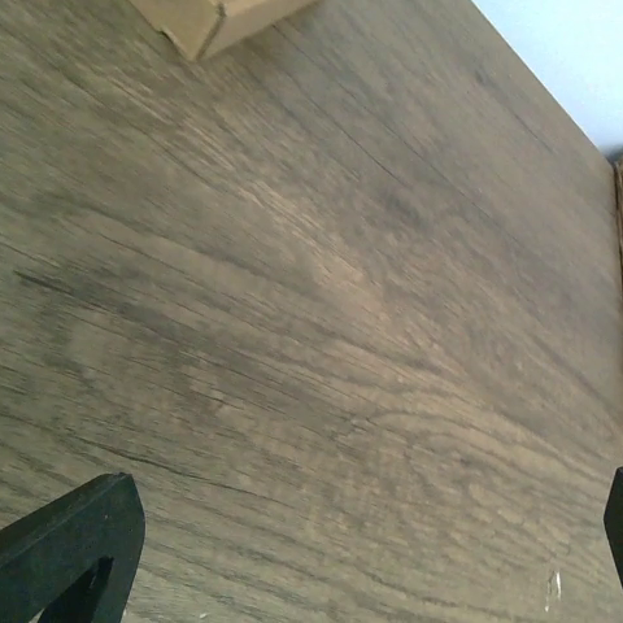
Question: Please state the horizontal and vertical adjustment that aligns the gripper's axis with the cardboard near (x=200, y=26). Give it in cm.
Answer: Left by 7.3 cm, up by 9.3 cm

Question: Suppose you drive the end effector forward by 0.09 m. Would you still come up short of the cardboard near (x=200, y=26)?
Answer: Yes

